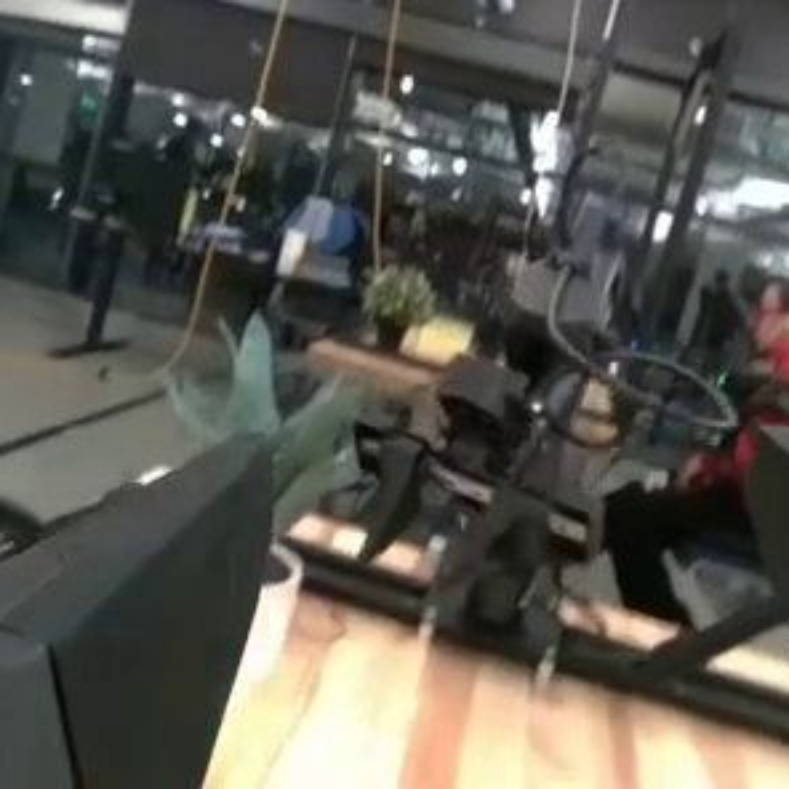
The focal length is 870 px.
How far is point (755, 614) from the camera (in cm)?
75.9
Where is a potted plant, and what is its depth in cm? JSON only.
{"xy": [398, 294], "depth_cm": 250.0}
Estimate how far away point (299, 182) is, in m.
4.80
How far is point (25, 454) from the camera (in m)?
3.44
